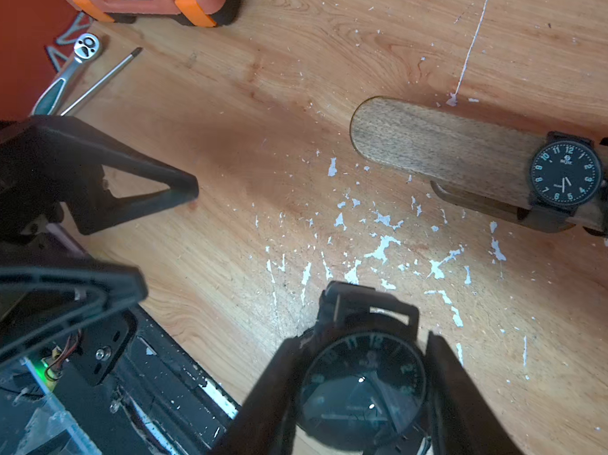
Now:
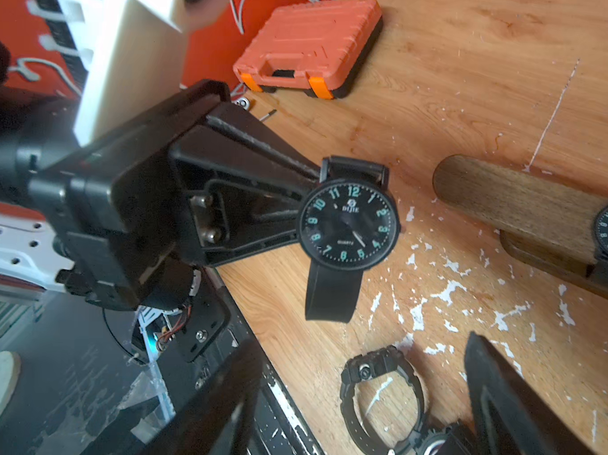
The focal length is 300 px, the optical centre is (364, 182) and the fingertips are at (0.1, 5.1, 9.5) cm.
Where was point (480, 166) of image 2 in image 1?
[404, 110]
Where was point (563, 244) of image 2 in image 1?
[498, 193]
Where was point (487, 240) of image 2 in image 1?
[417, 186]
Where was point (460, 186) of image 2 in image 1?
[383, 137]
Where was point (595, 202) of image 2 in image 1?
[529, 142]
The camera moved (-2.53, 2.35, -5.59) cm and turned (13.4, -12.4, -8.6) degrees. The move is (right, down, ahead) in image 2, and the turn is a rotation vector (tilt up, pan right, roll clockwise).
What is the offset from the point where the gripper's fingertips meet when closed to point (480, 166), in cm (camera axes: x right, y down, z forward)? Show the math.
Same point in image 1: (404, 110)
Lens distortion: small, but non-square pixels can throw off triangulation
Estimated depth ≈ 27.4 cm
Right of the camera = (x − centre x) × depth ÷ focal length = (480 − 364) × 27.4 ÷ 300 = 10.6 cm
Down from the camera = (y − centre y) × depth ÷ focal length = (166 − 182) × 27.4 ÷ 300 = -1.5 cm
From the fingertips = (right, down, depth) − fingertips = (10.6, -1.5, 27.4) − (0.1, 5.1, 9.5) = (10.5, -6.6, 17.9) cm
Is that point where the fingertips would close? no
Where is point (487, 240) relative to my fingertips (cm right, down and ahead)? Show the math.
Same point in image 1: (417, 186)
Lens distortion: small, but non-square pixels can throw off triangulation
Estimated depth ≈ 32.6 cm
Right of the camera ≈ 13.3 cm
Down from the camera ≈ 5.8 cm
From the fingertips = (right, down, depth) − fingertips = (13.3, 5.8, 32.6) − (0.1, 5.1, 9.5) = (13.2, 0.7, 23.1) cm
Is that point where the fingertips would close? no
